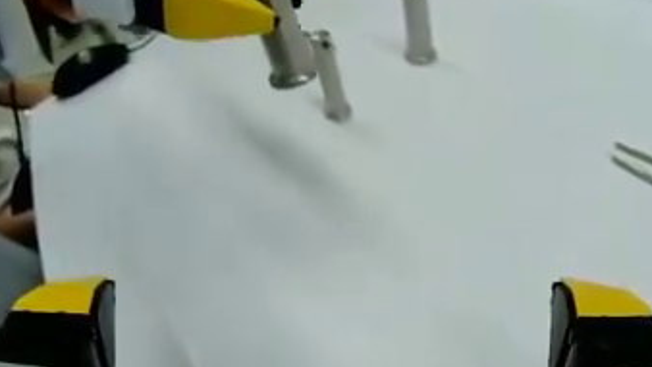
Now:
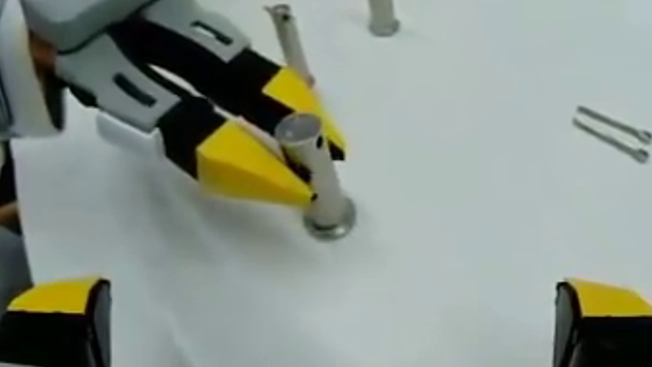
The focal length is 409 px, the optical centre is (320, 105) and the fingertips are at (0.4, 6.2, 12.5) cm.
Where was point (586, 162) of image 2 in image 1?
[621, 198]
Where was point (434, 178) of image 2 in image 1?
[471, 208]
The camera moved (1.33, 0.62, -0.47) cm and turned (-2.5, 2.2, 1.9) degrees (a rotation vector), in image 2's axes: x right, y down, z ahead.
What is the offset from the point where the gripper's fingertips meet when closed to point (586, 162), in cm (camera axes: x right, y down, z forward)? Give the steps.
Same point in image 1: (621, 198)
Lens distortion: too large to triangulate
Estimated depth: about 18.7 cm
Right of the camera: about 14.4 cm
Down from the camera: about 3.1 cm
Offset = (right, down, depth) - fingertips = (14.4, 3.1, 18.7) - (0.4, 6.2, 12.5) = (14.0, -3.1, 6.2) cm
Would the fingertips close on that exact spot? no
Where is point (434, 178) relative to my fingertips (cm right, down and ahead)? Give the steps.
Same point in image 1: (471, 208)
Lens distortion: too large to triangulate
Estimated depth: about 20.7 cm
Right of the camera: about 6.0 cm
Down from the camera: about 3.8 cm
Offset = (right, down, depth) - fingertips = (6.0, 3.8, 20.7) - (0.4, 6.2, 12.5) = (5.6, -2.4, 8.2) cm
Would the fingertips close on that exact spot? no
